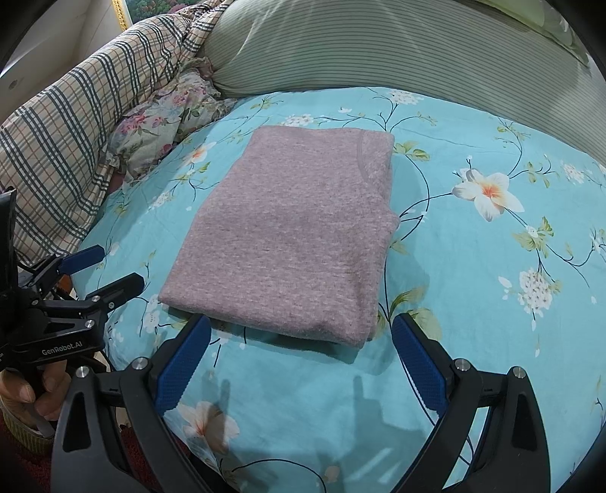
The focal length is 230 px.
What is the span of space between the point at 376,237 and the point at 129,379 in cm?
19.8

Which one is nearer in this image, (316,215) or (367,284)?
(367,284)

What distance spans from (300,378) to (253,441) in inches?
3.03

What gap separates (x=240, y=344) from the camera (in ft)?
0.69

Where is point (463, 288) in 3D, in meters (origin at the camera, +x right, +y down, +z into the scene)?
(0.160, 0.036, 0.189)

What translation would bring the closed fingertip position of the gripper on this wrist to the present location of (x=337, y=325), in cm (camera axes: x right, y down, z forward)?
(2.7, 2.1, 4.5)

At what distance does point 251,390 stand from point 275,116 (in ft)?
1.77

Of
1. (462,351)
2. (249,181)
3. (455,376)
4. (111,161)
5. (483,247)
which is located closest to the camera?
(455,376)

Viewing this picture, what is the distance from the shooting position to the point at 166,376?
0.07 m

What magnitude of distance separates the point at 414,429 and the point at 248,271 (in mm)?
210

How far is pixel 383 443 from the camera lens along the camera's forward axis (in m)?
0.13

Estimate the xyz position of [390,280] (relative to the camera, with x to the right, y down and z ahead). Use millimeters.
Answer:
(90, 29, 225)

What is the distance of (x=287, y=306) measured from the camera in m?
0.19

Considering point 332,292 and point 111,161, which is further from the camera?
point 111,161

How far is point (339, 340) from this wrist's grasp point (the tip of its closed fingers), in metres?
0.06

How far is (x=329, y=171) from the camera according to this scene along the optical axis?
261mm

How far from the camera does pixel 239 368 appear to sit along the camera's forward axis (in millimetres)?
197

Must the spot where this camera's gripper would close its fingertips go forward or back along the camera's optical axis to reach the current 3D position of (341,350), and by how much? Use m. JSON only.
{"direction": "forward", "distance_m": 0.063}

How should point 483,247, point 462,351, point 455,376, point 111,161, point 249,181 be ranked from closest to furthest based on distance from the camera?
point 455,376, point 462,351, point 483,247, point 249,181, point 111,161

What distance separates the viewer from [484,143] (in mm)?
297

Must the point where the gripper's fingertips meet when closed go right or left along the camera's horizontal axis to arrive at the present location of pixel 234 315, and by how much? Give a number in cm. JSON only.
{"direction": "left", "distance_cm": 6.2}

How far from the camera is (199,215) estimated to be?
272mm

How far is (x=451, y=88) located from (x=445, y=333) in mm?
564

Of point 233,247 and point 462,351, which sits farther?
point 233,247

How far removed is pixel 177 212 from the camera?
0.37 meters

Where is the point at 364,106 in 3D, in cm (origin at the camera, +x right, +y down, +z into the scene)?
(13.7, -31.9, 42.9)

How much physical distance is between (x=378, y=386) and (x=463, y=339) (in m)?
0.09
